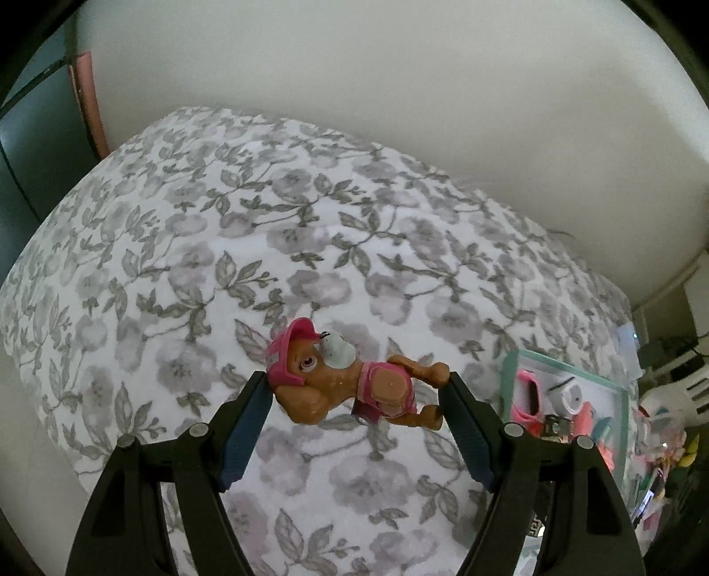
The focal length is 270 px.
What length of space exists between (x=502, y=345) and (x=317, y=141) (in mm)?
449

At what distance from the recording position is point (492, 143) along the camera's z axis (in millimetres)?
382

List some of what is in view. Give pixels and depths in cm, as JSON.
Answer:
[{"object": "brown toy dog", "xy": [355, 381], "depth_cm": 9.8}, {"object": "floral bedspread", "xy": [266, 221], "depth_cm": 32.3}]

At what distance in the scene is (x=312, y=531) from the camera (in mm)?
176

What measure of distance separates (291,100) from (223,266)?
42.3 cm

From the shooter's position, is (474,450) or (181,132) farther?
(181,132)

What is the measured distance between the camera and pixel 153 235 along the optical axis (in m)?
0.289

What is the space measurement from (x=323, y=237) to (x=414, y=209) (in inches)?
5.73

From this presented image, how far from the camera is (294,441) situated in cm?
21.5

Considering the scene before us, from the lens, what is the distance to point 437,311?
0.979 ft

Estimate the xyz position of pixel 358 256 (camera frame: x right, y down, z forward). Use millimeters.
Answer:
(6, -56, 317)

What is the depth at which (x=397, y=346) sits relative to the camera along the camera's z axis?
27.3cm

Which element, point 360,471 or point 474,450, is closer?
point 474,450

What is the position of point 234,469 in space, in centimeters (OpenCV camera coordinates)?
(-3.5, 4.8, 6.3)

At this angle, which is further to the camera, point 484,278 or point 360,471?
point 484,278

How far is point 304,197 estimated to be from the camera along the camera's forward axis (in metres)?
0.353

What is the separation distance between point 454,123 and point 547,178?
204mm

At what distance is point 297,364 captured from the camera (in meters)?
0.098
